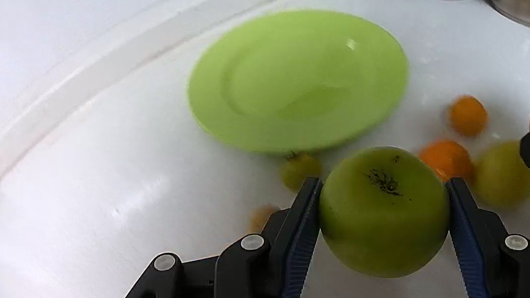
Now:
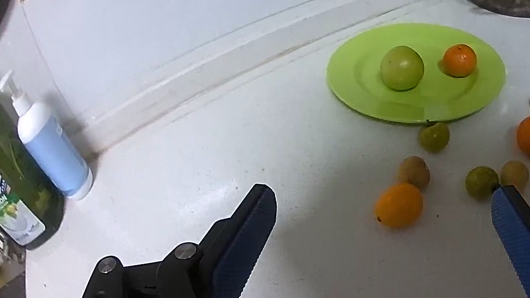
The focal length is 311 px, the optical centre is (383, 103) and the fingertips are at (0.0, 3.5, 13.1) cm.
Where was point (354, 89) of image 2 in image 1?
[217, 107]
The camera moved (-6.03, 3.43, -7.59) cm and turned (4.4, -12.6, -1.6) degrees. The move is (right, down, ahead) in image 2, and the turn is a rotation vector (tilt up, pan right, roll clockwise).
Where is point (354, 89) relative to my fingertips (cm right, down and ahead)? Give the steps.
Same point in image 1: (217, 107)
Lens distortion: too large to triangulate
Estimated depth ≈ 35.7 cm
Right of the camera = (x - centre x) · depth / focal length = (354 - 383) · 35.7 / 311 = -3.3 cm
Down from the camera = (y - centre y) · depth / focal length = (89 - 103) · 35.7 / 311 = -1.6 cm
From the fingertips = (right, down, depth) - fingertips = (-3.3, -1.6, 35.7) - (0.0, 3.5, 13.1) = (-3.3, -5.1, 22.6) cm
Between the fingers? no
